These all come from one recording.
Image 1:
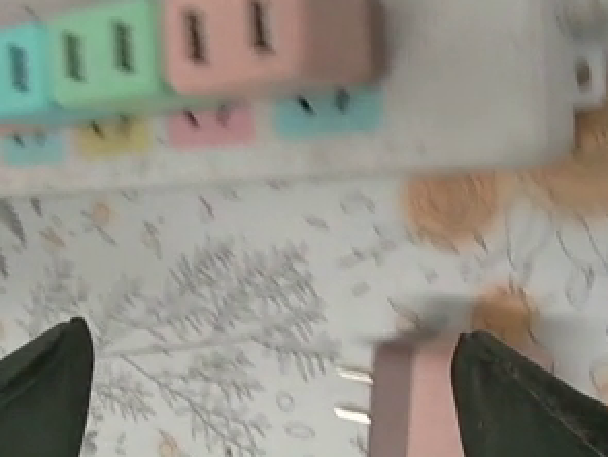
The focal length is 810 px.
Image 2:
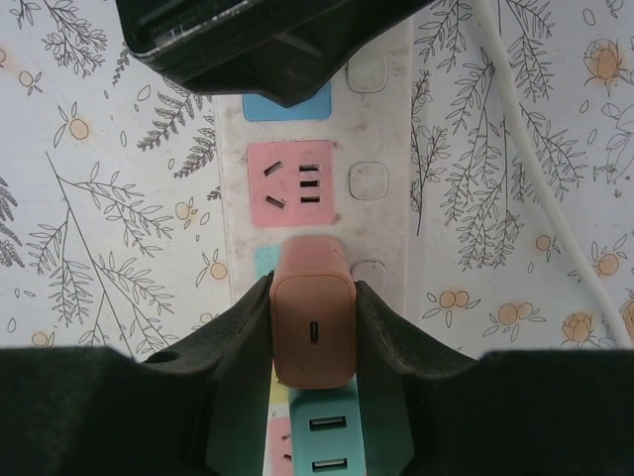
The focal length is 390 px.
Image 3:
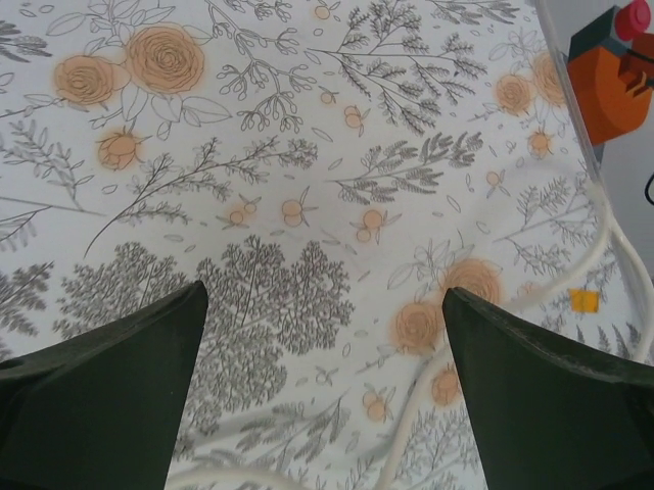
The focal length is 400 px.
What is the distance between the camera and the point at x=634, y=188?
0.305 m

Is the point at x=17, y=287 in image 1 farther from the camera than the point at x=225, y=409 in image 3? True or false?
true

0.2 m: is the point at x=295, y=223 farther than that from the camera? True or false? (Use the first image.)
true

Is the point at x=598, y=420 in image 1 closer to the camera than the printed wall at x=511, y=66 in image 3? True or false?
true

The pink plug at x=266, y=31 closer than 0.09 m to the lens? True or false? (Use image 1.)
false

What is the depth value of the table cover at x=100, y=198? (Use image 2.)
0.180 m

